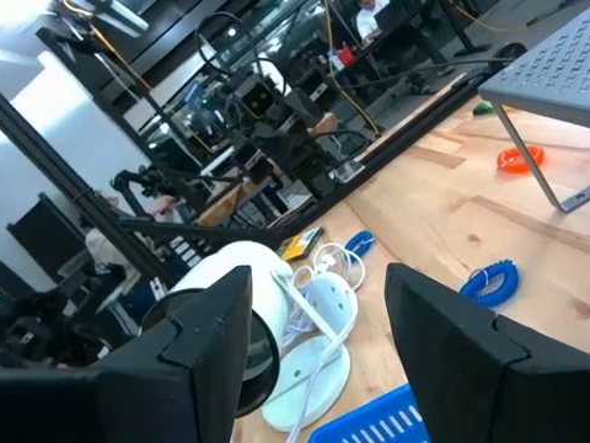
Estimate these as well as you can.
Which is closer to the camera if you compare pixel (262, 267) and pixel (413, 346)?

pixel (413, 346)

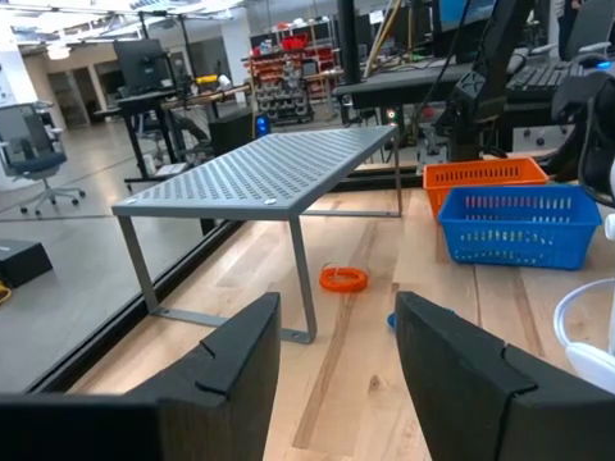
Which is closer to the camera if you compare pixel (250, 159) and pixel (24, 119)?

pixel (250, 159)

